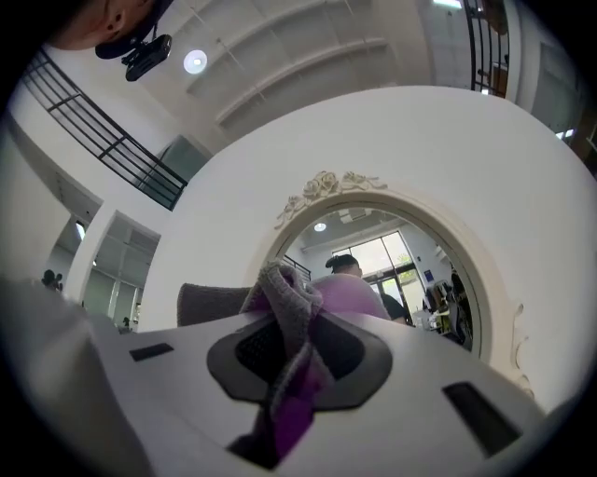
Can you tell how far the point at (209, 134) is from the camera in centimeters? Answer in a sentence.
That's 283.9 cm.
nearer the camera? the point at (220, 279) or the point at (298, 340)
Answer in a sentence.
The point at (298, 340) is closer to the camera.
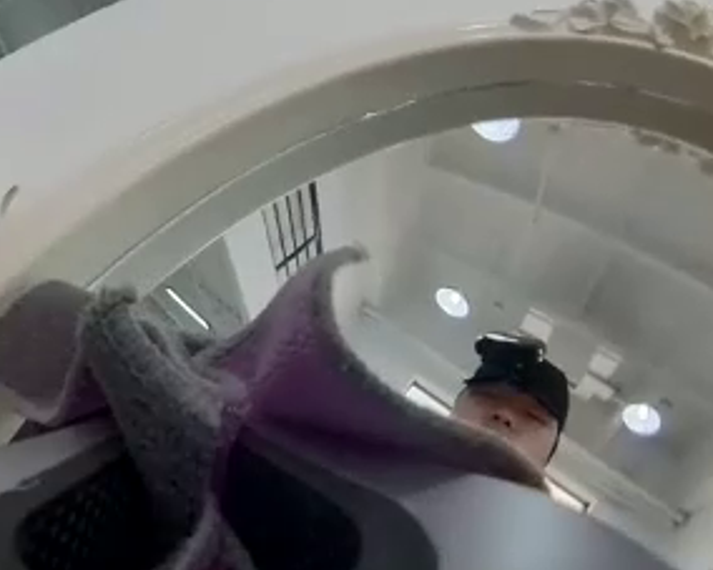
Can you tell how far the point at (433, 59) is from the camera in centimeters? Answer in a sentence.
That's 23.2 cm.
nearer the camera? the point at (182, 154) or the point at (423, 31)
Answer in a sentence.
The point at (182, 154) is closer to the camera.
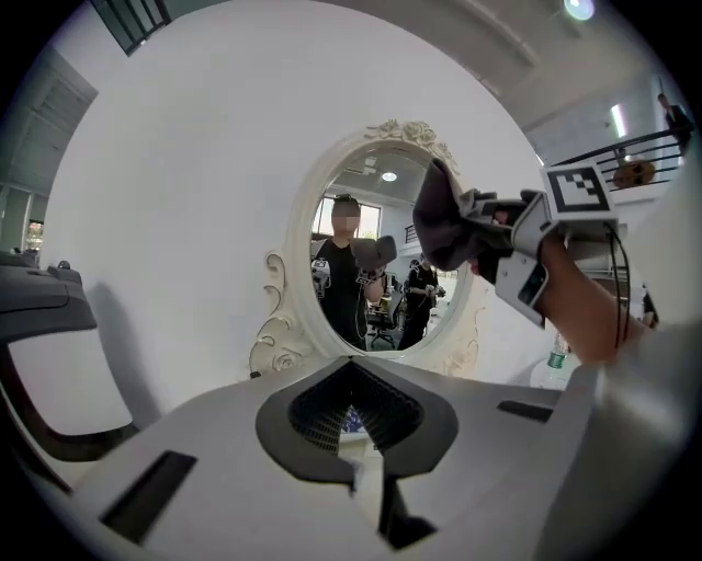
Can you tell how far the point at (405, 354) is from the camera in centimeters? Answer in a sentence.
That's 40.5 cm.
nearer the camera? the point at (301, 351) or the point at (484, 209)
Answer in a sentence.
The point at (484, 209) is closer to the camera.
